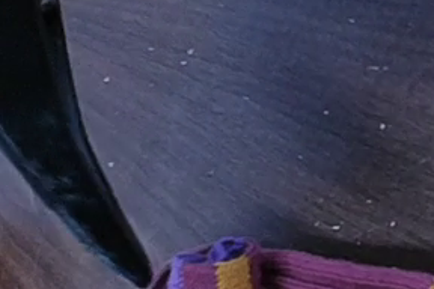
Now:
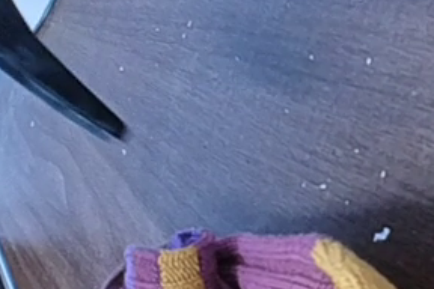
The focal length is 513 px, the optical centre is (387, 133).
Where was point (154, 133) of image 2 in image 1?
[149, 152]
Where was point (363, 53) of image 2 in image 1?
[378, 118]
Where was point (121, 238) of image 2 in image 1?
hidden
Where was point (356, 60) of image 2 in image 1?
[370, 124]
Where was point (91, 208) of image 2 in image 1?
hidden
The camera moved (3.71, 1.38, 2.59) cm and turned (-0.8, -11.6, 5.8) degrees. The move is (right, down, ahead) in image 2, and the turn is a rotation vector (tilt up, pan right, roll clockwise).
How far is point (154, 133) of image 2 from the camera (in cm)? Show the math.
Match in image 1: (149, 152)
Lens distortion: too large to triangulate
Estimated depth ≈ 19.5 cm
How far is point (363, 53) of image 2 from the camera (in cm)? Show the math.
Match in image 1: (378, 118)
Lens distortion: small
Corrected for the turn = (378, 118) rotated by (0.8, 11.6, -5.8) degrees = (481, 106)
Shift in x = 481 - 363 = 118 px
Pixels from centre = 481 - 387 = 94 px
Depth = (focal length · move right - pixels from centre · move ahead) / shift = (513 · 3.71 - 94 · 2.59) / 118 = (1903.23 - 243.46) / 118 = 1659.77 / 118 = 14.1 cm
